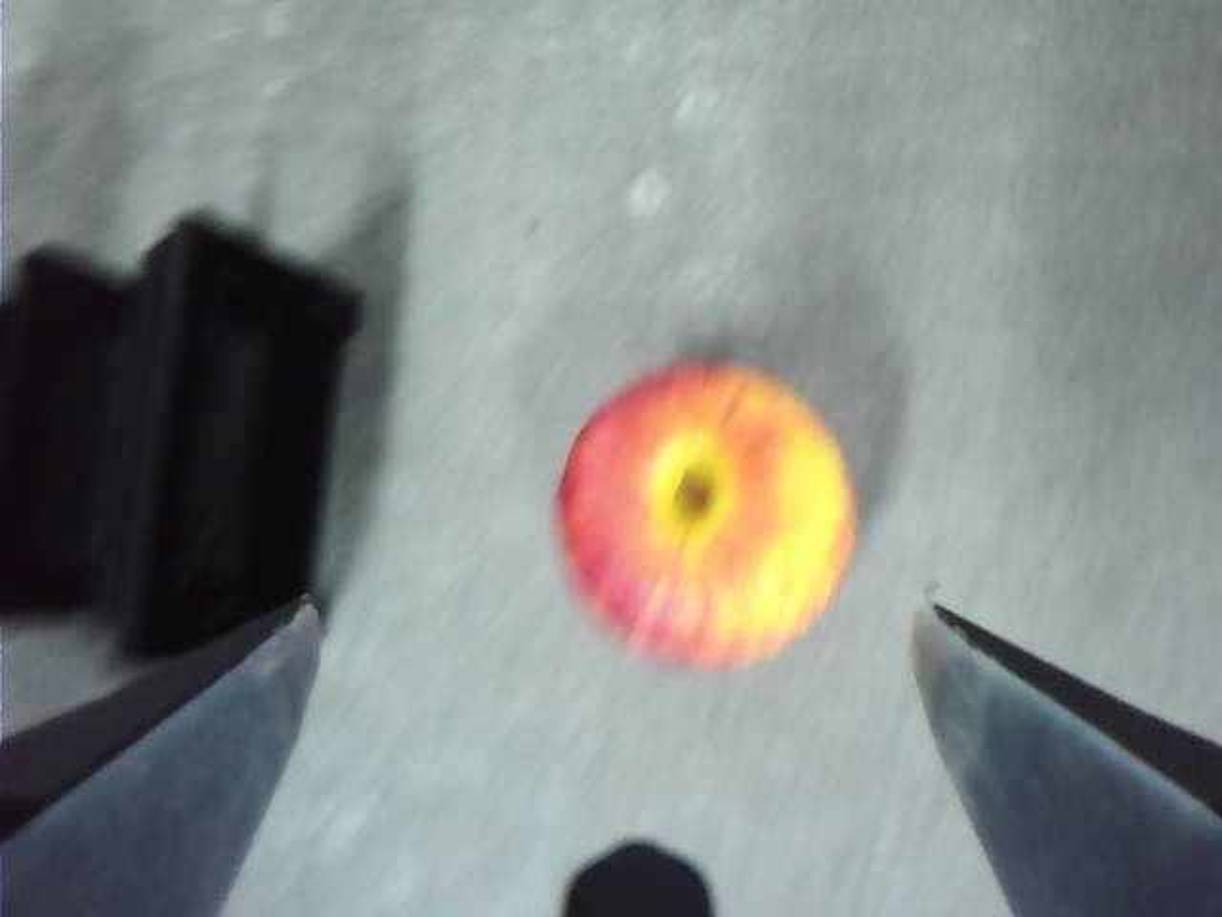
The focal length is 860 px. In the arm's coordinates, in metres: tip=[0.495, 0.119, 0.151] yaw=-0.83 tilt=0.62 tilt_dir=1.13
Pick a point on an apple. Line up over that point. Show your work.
Apple: pixel (707, 511)
Going straight down, the gripper lands at: (696, 625)
Offset right in the picture ≈ 0.003 m
Offset up in the picture ≈ 0.026 m
Picture right, in the arm's axes = (cos(yaw), sin(yaw)) = (cos(-0.83), sin(-0.83)) = (0.675, -0.738)
Picture up, in the arm's axes = (-sin(yaw), cos(yaw)) = (0.738, 0.675)
Move = offset right · picture right + offset up · picture up = 0.003 · (0.675, -0.738) + 0.026 · (0.738, 0.675) = (0.021, 0.015) m
Goal = tip + move = (0.495, 0.119) + (0.021, 0.015) = (0.516, 0.134) m
Distance to move = √(0.021² + 0.015²) = 0.026 m
Lined up already (within 0.02 m)? 0.026 ≥ 0.02, so no
